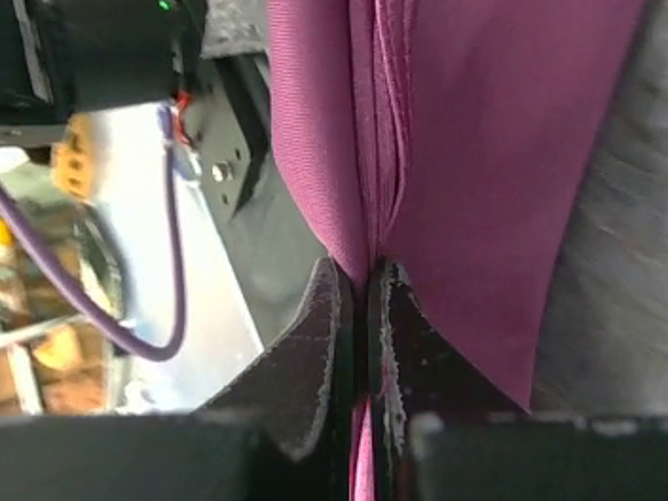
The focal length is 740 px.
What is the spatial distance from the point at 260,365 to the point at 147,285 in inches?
24.02

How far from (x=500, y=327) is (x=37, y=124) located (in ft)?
0.80

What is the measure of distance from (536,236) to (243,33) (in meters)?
0.21

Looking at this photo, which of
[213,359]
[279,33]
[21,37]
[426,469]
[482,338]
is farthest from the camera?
[213,359]

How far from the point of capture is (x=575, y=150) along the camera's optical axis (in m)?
0.15

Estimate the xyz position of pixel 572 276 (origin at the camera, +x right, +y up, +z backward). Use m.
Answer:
(0.057, -0.006, -0.177)

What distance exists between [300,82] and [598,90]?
6.3cm

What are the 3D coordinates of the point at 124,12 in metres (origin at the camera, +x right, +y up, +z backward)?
(-0.101, 0.115, -0.354)

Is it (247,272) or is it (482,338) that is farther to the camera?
(247,272)

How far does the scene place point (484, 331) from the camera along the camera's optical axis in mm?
180

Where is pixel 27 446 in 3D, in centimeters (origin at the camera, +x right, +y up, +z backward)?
(-1.4, -0.9, -3.5)

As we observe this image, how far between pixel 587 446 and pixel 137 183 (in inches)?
24.03

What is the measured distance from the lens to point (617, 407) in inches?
6.89

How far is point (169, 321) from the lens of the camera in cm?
62.4

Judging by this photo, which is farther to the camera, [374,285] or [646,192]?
[646,192]

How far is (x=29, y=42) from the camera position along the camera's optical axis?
326 mm

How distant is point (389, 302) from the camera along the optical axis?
0.12 meters

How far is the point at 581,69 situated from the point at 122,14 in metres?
0.27

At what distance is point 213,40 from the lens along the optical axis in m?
0.35

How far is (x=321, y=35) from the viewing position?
4.79 inches

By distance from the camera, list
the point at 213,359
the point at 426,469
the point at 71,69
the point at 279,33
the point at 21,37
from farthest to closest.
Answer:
the point at 213,359 → the point at 71,69 → the point at 21,37 → the point at 279,33 → the point at 426,469

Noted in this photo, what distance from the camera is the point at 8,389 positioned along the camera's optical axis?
127.09 inches

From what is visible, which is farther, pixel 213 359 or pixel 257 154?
pixel 213 359
